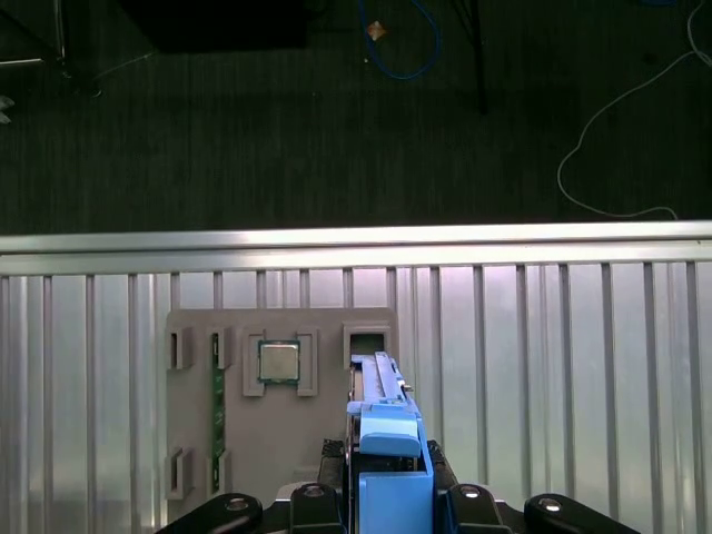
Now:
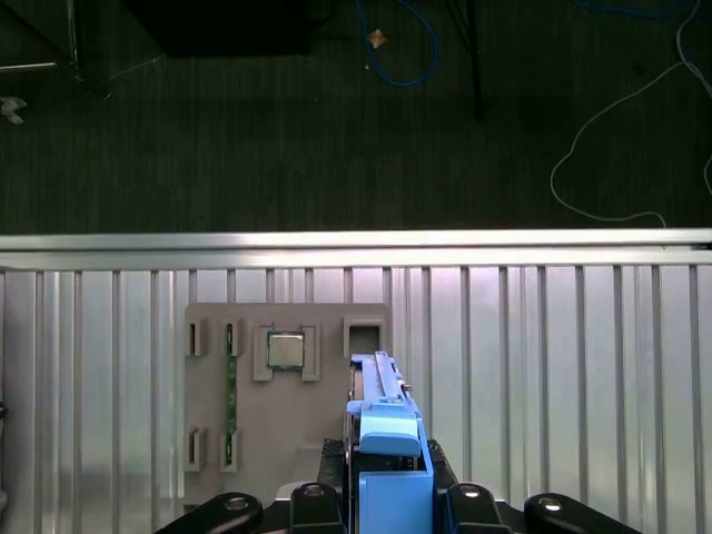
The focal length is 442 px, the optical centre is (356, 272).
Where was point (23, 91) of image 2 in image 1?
[11, 89]
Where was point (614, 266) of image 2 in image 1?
[645, 263]
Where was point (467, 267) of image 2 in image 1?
[481, 266]
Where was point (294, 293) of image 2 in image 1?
[287, 297]
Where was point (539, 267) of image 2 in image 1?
[560, 265]
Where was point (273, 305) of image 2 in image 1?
[264, 311]
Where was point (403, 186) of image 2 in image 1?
[405, 183]
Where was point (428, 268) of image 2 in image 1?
[437, 268]
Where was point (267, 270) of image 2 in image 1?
[258, 272]
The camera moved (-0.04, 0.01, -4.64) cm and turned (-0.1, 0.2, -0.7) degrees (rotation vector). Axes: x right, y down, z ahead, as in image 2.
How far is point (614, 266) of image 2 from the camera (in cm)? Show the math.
Match in image 1: (645, 263)
Lens distortion: small
With the camera's turn undone = (645, 263) rotated by (0.1, -0.2, 0.7) degrees = (643, 266)
Disparity in x = 643 − 614 = 29 px
Pixels from centre = 643 − 356 = 287 px
Depth = (focal length × move right − pixels from centre × move ahead) / disparity = (442 × (-0.04) − 287 × (-4.64)) / 29 = (-17.68 − (-1331.68)) / 29 = 1314 / 29 = 45.3 cm
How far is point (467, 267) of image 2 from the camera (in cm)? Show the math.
Match in image 1: (481, 266)
Lens distortion: small
With the camera's turn undone = (481, 266) rotated by (0.1, -0.2, 0.7) degrees = (479, 267)
Disparity in x = 479 − 467 = 12 px
Pixels from centre = 479 − 356 = 123 px
Depth = (focal length × move right − pixels from centre × move ahead) / disparity = (442 × (-0.04) − 123 × (-4.64)) / 12 = (-17.68 − (-570.72)) / 12 = 553.04 / 12 = 46.1 cm
